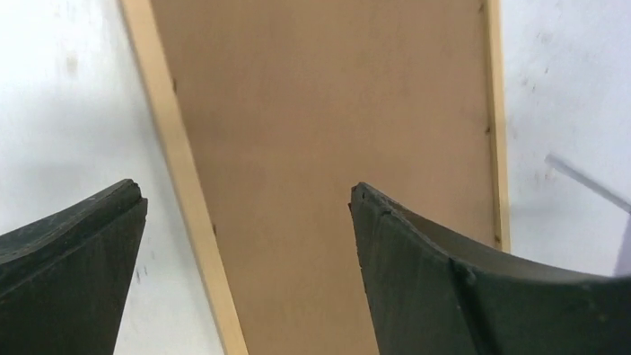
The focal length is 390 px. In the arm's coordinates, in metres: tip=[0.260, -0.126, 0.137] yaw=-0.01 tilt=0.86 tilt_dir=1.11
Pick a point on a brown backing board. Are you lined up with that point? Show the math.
Brown backing board: at (328, 29)
Spot straight below the gripper: (169, 146)
Gap right in the picture ≈ 0.121 m
Gap up in the picture ≈ 0.084 m
Picture right, in the arm's axes = (cos(yaw), sin(yaw)) = (cos(-0.01), sin(-0.01)) = (1.000, -0.010)
Picture up, in the arm's axes = (-sin(yaw), cos(yaw)) = (0.010, 1.000)
Move = gap right × picture right + gap up × picture up = 0.121 × (1.000, -0.010) + 0.084 × (0.010, 1.000) = (0.122, 0.083) m
Goal = tip + move = (0.260, -0.126) + (0.122, 0.083) = (0.382, -0.043) m
Length of the move = √(0.122² + 0.083²) = 0.148 m
Lined up (within 0.02 m)? 0.148 ≥ 0.02, so no
